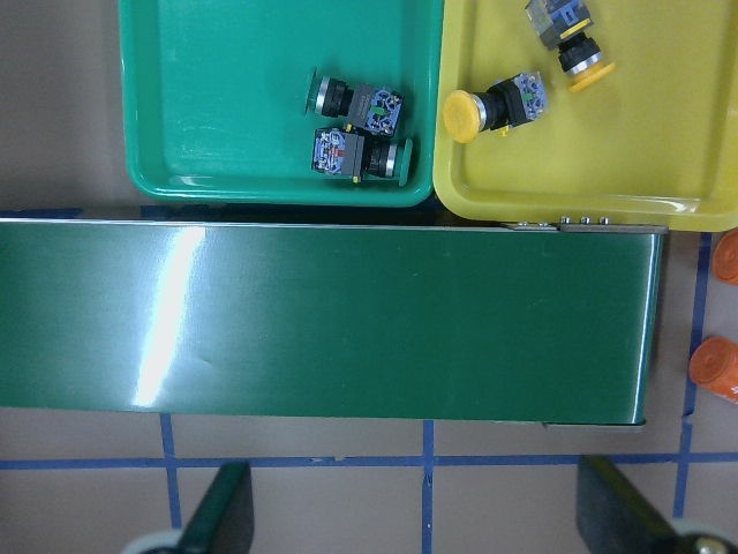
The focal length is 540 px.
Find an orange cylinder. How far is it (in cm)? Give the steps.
Location: (713, 364)
Endpoints: (713, 337), (713, 391)
Size in the image = 391 - 337 = 54 px
True size ~ 4.7 cm
Distance from the camera = focal length * true size / size in the image = 540 * 4.7 / 54 = 47.0 cm
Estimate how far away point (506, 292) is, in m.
0.398
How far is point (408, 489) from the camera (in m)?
0.509
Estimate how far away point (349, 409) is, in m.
0.420
